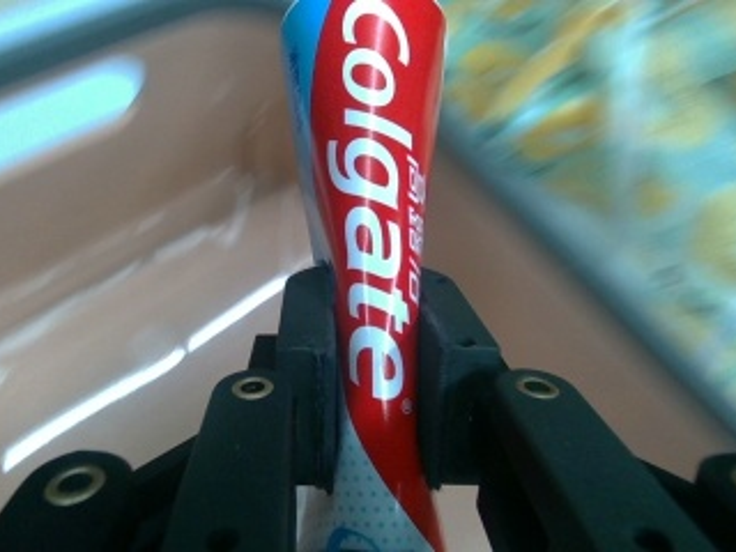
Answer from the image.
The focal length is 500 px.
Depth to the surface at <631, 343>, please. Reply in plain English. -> The camera sees the surface at <631, 343> at a depth of 130 mm.
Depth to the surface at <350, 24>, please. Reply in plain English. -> The camera sees the surface at <350, 24> at a depth of 81 mm.
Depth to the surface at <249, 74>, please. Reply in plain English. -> The camera sees the surface at <249, 74> at a depth of 175 mm.
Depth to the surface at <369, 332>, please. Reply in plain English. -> The camera sees the surface at <369, 332> at a depth of 84 mm.
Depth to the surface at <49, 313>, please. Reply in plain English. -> The camera sees the surface at <49, 313> at a depth of 183 mm.
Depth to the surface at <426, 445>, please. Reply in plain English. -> The camera sees the surface at <426, 445> at a depth of 82 mm.
